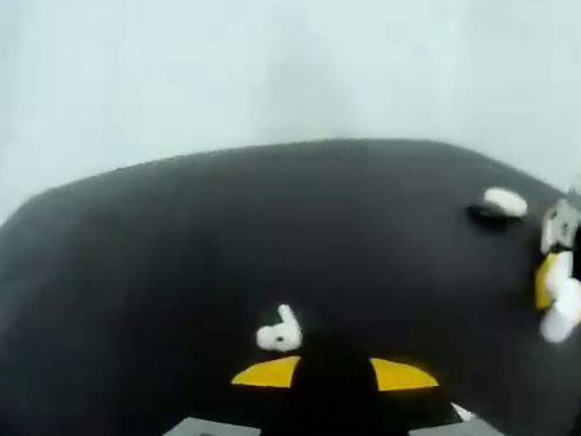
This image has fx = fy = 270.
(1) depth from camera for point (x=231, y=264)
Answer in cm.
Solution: 20.2 centimeters
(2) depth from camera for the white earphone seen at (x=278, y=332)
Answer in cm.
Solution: 13.9 centimeters
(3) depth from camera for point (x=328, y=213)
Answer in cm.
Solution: 27.6 centimeters
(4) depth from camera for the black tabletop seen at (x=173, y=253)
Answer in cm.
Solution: 21.6 centimeters
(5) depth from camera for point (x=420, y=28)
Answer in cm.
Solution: 53.6 centimeters
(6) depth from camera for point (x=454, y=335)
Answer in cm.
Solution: 13.2 centimeters
